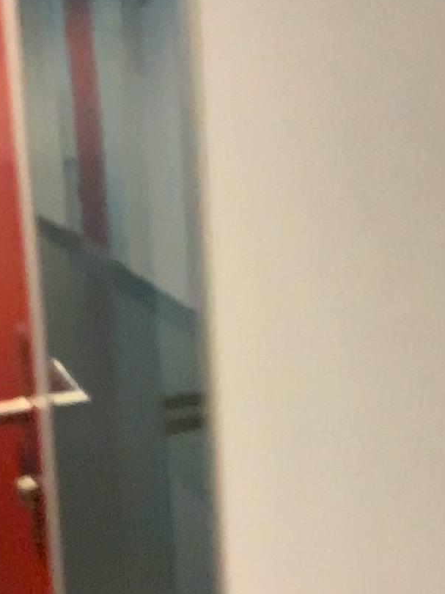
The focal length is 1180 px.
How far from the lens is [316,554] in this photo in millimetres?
433

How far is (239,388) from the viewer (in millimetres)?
480

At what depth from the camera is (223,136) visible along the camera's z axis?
479 mm

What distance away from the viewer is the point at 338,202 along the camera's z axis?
1.28 feet

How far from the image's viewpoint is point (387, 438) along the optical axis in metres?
0.37

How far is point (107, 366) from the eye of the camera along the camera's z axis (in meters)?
0.97

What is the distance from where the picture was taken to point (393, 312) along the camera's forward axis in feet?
1.17

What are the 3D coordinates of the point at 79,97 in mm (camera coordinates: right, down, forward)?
(-114, -160, 950)

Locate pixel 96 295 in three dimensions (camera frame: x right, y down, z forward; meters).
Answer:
(-0.10, 0.00, 0.96)

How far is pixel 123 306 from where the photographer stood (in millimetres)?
950

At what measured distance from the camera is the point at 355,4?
1.21 feet
